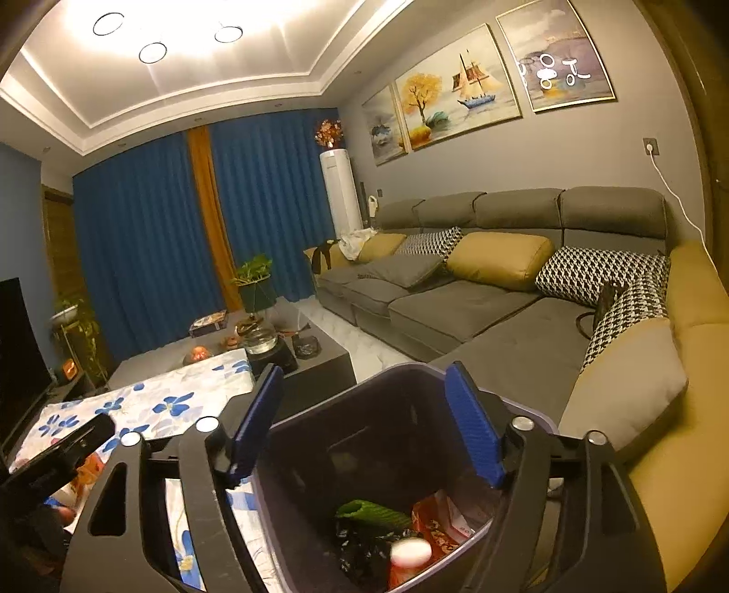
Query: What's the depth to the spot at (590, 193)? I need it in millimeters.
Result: 1028 mm
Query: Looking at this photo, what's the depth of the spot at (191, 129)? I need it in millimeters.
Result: 2443 mm
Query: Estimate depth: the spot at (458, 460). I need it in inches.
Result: 11.9 in
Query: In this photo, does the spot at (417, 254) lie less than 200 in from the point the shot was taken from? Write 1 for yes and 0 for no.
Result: 1
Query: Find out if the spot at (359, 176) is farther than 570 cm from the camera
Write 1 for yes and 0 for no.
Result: 0
